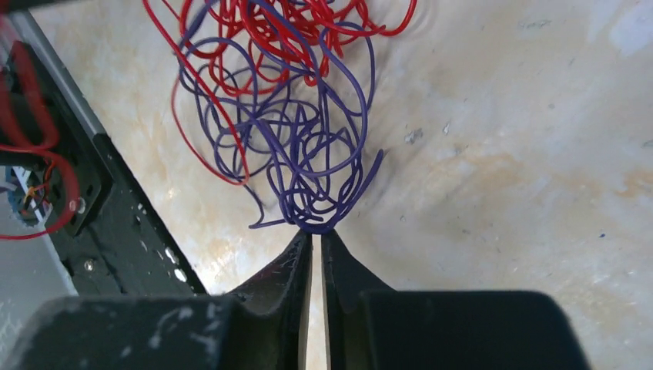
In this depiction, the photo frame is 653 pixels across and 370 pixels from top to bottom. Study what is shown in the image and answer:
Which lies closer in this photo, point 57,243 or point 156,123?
point 156,123

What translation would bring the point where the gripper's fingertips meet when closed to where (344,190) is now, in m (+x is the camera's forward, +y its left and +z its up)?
(0.023, -0.013, 0.019)

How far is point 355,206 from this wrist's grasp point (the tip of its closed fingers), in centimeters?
3.2

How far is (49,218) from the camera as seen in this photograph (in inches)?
11.98

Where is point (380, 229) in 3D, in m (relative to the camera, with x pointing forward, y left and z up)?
(0.166, -0.027, -0.021)

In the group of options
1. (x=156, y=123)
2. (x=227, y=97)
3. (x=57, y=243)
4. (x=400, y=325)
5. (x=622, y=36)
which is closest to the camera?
(x=400, y=325)

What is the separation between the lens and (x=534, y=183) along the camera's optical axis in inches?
5.33

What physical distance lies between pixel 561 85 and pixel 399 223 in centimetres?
8.8

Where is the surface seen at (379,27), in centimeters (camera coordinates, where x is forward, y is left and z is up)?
(16.3, -2.6, 7.8)

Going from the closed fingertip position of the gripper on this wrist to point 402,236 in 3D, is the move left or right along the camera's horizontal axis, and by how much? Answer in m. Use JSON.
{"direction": "right", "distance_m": 0.041}

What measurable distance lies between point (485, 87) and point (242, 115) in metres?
0.135

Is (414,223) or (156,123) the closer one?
(414,223)

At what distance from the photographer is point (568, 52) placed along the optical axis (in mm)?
129

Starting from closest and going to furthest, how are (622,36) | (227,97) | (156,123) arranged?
(622,36)
(227,97)
(156,123)

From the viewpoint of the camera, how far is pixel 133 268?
0.839 ft

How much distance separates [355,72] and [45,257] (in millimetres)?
347

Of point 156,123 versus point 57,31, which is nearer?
point 156,123

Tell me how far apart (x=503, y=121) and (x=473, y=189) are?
1.22 inches

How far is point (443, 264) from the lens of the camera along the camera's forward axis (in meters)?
0.153

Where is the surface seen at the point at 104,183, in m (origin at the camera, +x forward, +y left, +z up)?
(0.263, 0.178, 0.003)

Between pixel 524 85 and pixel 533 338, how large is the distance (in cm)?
13.4

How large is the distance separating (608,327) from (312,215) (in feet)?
0.429

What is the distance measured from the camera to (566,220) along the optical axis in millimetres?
131

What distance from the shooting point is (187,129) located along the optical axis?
0.750 feet

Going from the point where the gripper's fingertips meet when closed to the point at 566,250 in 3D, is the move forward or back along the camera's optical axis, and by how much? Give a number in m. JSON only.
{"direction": "back", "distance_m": 0.018}

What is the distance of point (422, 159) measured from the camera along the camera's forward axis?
0.156 metres

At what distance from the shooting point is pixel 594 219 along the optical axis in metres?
0.126
